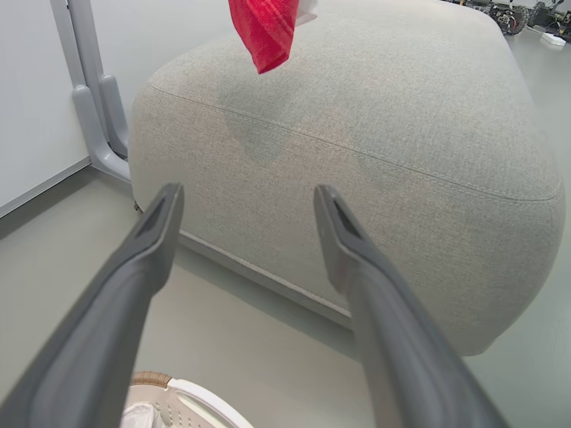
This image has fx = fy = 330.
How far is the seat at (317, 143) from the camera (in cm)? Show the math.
True size ≈ 50.9 cm
Edges: (136, 98), (565, 206)
Apparent size = √((565 − 136)² + (206 − 98)²) = 442 px
Depth = focal length × true size / apparent size = 330 × 50.9 / 442 = 38.0 cm
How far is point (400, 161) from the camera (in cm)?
32.8
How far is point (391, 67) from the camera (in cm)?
43.7
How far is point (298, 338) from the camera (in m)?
0.506
